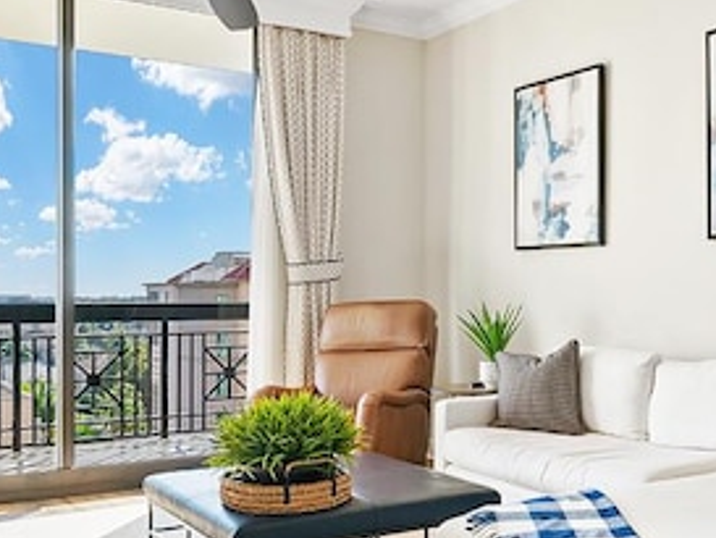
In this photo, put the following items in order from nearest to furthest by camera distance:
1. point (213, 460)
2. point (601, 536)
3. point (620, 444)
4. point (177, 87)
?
1. point (601, 536)
2. point (213, 460)
3. point (620, 444)
4. point (177, 87)

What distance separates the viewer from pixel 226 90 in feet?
21.6

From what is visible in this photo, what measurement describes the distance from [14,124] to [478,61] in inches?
110

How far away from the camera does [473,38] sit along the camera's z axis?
20.4 ft

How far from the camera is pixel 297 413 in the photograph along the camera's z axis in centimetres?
318

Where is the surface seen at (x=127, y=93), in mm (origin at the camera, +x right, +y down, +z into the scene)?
(-1372, -1063, 6321)

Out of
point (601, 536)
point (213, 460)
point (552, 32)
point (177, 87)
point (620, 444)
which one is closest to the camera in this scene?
point (601, 536)

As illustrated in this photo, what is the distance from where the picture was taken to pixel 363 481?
3.55 m

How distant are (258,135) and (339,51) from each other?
0.75 meters

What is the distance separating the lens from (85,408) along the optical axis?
6.69 m

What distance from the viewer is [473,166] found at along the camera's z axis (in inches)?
245

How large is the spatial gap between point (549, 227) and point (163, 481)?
8.79 ft

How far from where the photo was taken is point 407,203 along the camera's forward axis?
6629 millimetres

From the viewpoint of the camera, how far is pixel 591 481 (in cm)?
368

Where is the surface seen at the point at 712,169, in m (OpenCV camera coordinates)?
(1.59, -0.45, 4.34)

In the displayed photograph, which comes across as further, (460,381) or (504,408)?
(460,381)

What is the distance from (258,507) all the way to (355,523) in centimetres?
30

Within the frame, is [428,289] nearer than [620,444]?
No

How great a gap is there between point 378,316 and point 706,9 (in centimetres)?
236

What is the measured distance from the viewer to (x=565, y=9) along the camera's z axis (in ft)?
17.6

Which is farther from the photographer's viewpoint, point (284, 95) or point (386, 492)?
point (284, 95)

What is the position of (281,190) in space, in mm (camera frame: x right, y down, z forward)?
(-434, -466, 6060)

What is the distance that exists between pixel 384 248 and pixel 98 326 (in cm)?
184
